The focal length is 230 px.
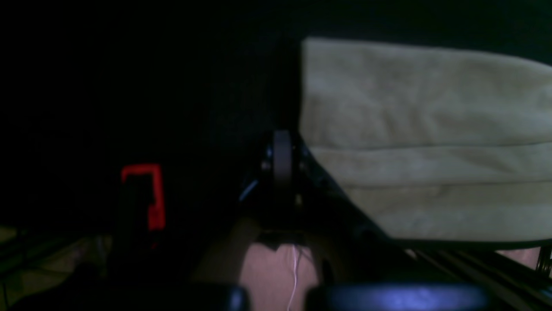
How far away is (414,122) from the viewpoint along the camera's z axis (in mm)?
194

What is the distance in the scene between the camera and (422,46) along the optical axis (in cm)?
19.4

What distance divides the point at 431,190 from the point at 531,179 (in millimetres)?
90

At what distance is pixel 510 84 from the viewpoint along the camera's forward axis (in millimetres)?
199

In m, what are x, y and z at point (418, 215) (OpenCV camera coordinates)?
(0.123, 0.051, 0.208)

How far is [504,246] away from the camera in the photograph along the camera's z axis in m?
0.21

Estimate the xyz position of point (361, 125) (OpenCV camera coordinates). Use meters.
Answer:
(0.066, -0.026, 0.191)

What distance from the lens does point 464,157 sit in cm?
20.0

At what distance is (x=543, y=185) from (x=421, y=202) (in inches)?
4.43

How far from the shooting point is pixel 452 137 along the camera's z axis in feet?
0.65

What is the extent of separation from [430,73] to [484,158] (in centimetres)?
8.9

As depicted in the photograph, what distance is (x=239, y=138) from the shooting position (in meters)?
0.20

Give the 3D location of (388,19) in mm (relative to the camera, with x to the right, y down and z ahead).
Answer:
(90, -115, 194)

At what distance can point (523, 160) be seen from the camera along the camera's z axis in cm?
20.5

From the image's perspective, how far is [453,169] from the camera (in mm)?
201

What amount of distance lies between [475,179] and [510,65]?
10.3 centimetres

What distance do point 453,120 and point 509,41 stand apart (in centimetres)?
8.6

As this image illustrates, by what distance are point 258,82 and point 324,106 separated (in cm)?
5.8
